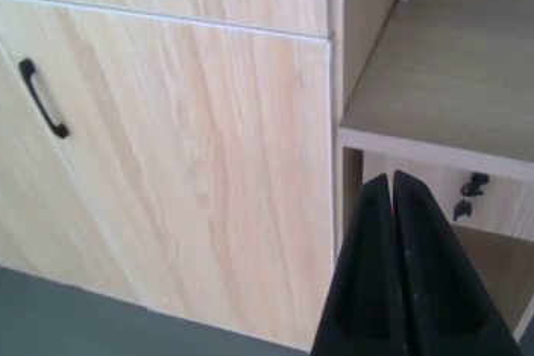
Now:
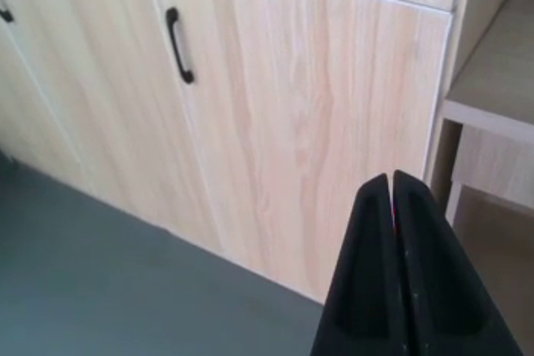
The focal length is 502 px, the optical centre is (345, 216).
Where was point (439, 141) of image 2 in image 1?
[342, 170]
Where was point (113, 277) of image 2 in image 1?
[23, 349]
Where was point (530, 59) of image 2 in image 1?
[422, 71]
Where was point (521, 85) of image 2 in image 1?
[415, 101]
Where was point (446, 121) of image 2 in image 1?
[346, 150]
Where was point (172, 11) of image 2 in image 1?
[26, 62]
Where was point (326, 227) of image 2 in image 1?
[245, 266]
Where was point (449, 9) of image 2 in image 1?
[326, 36]
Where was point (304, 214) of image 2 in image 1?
[218, 255]
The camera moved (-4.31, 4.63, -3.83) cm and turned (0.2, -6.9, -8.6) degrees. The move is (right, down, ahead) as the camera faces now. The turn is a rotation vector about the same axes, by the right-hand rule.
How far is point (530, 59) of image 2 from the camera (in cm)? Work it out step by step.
In image 1: (422, 71)
Lens distortion: small
Without the rotation = (422, 71) rotated by (-0.2, 6.9, 8.6) degrees = (507, 87)
Shift in y = 87 - 59 = 28 px
Pixels from centre = 87 - 216 = -129 px
Depth = (focal length * move down - pixels from centre * move ahead) / shift = (502 * 4.63 - (-129) * (-3.83)) / 28 = (2324.26 - 494.07) / 28 = 1830.19 / 28 = 65.4 cm
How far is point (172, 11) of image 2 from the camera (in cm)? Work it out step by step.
In image 1: (26, 62)
Lens distortion: too large to triangulate
Depth: about 65.7 cm
